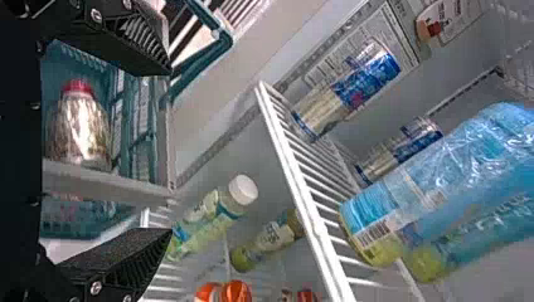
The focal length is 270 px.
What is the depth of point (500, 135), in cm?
19.1
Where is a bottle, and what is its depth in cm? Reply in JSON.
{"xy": [200, 228], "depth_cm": 39.0}
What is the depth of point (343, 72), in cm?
30.8
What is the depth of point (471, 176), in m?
0.198
